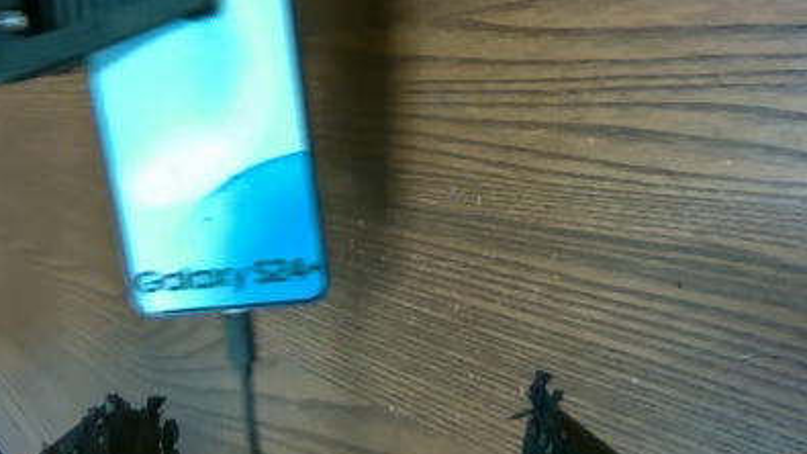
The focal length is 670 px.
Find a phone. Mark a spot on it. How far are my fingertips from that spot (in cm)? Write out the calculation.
Where the fingertips would meet: pixel (344, 439), depth ~ 9.5 cm
Phone: pixel (199, 99), depth ~ 23.2 cm
Ahead = object depth - fingertip depth = 23.2 - 9.5 = 13.7 cm
Right of the fingertips ~ -5.1 cm
Down from the fingertips ~ -6.8 cm
Straight-line distance = sqrt(ahead**2 + right**2 + down**2) = sqrt(13.7**2 + (-5.1)**2 + (-6.8)**2) = 16.1 cm
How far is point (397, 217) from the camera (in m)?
0.277
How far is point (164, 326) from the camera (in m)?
0.436
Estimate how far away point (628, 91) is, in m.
0.203
